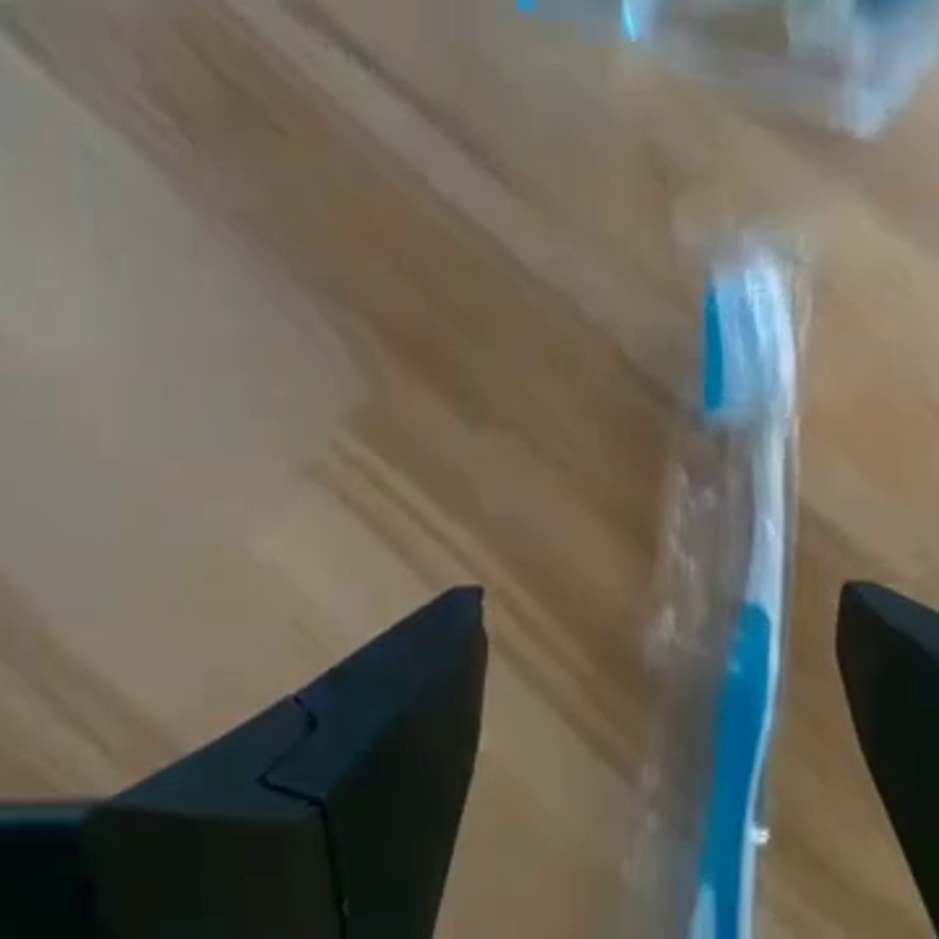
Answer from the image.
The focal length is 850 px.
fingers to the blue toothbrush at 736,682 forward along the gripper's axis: 39 millimetres
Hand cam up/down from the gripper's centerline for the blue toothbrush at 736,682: down
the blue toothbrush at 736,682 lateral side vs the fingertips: right
